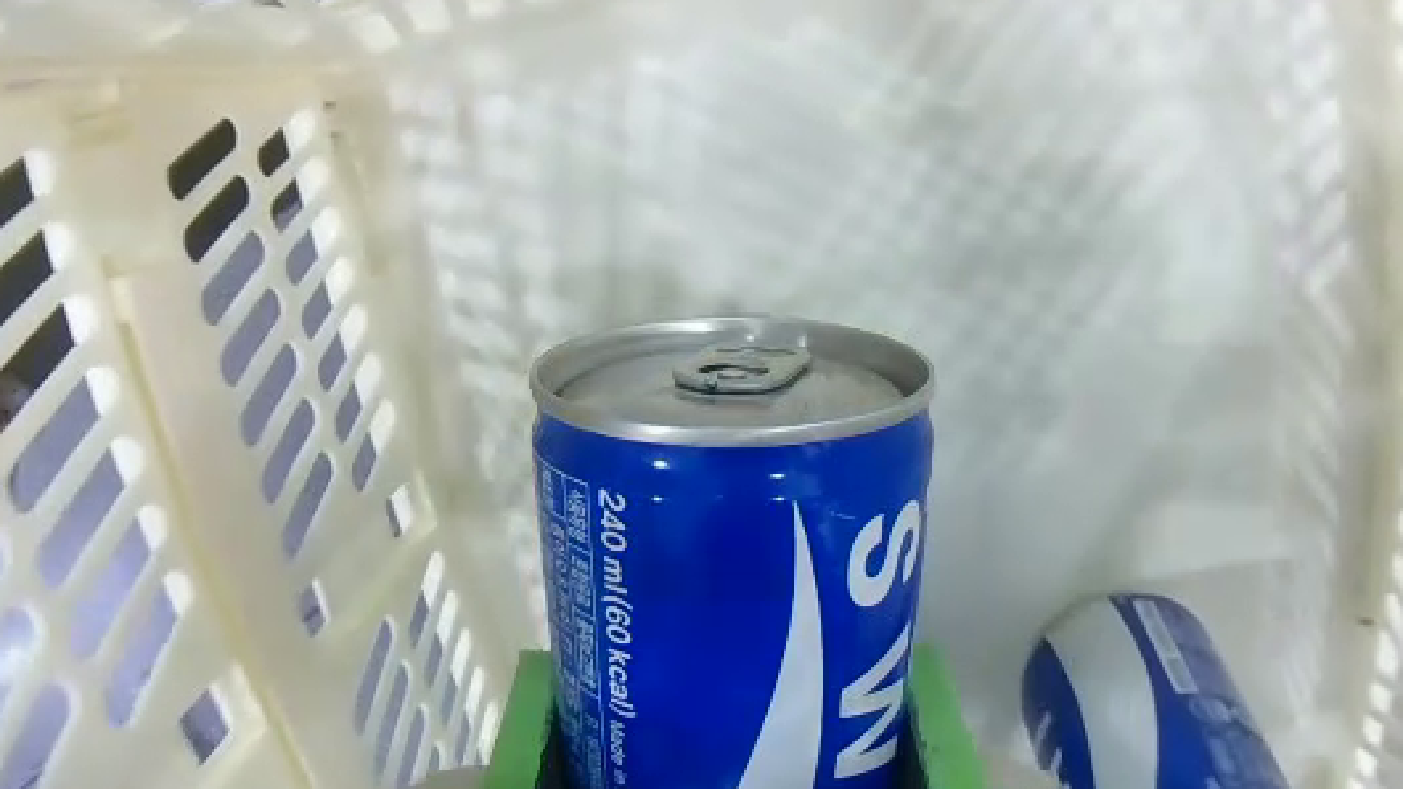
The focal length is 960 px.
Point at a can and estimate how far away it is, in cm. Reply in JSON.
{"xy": [729, 464], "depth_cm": 10.2}
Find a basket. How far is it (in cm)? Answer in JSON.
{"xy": [260, 120], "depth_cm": 16.9}
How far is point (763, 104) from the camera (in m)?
0.190
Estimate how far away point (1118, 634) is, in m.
0.200
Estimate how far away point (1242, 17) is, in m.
0.165
